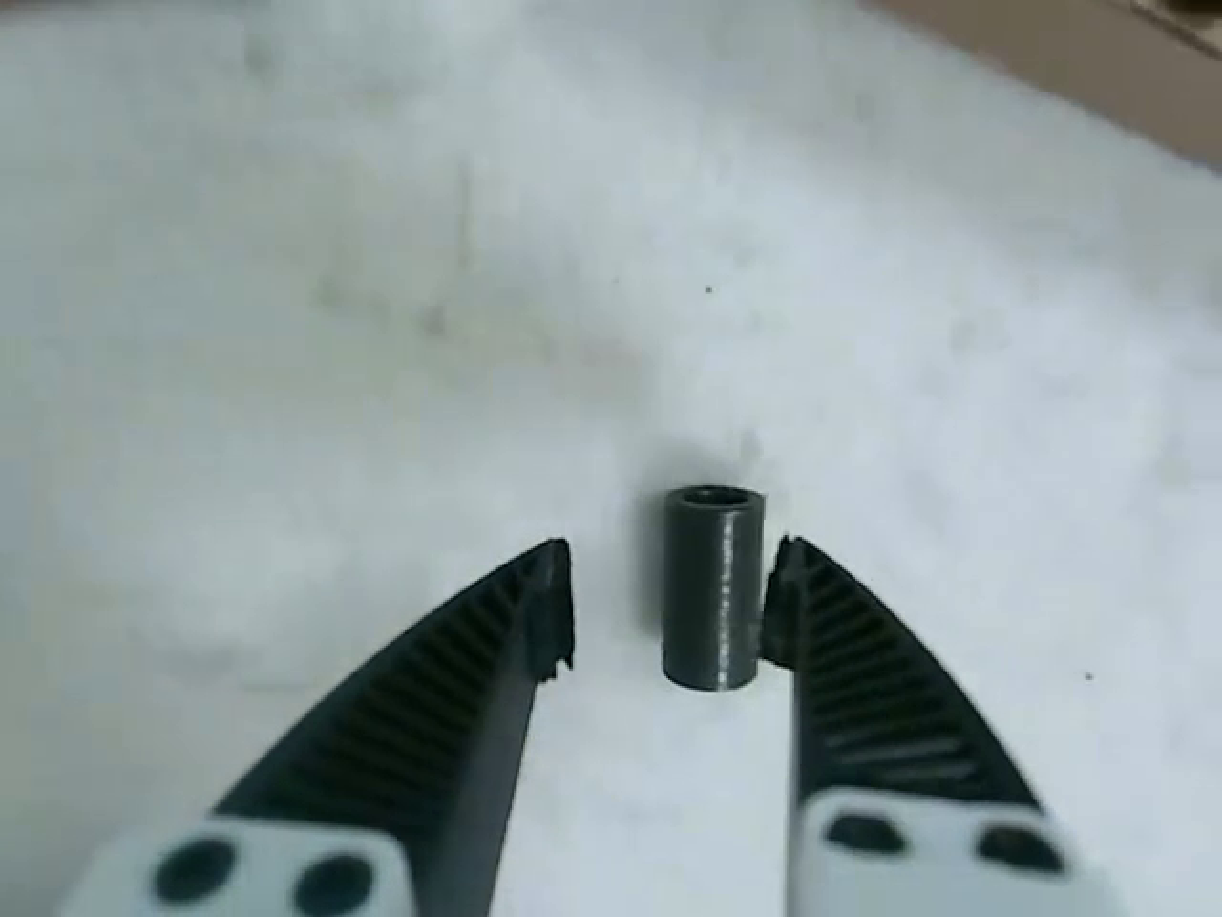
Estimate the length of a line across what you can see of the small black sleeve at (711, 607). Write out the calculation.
Actual span ≈ 3.7 cm
Endpoints: (710, 690), (714, 486)
Apparent span = √((714 − 710)² + (690 − 486)²) = 204 px
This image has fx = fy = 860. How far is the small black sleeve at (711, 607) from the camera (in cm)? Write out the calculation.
Distance = focal length × actual span ÷ apparent span = 860 × 3.7 ÷ 204 = 15.6 cm
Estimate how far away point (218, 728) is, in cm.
17.1
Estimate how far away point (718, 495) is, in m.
0.16
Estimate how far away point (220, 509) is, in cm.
16.4
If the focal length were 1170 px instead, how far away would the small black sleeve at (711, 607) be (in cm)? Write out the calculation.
Distance = focal length × actual span ÷ apparent span = 1170 × 3.7 ÷ 204 = 21.2 cm
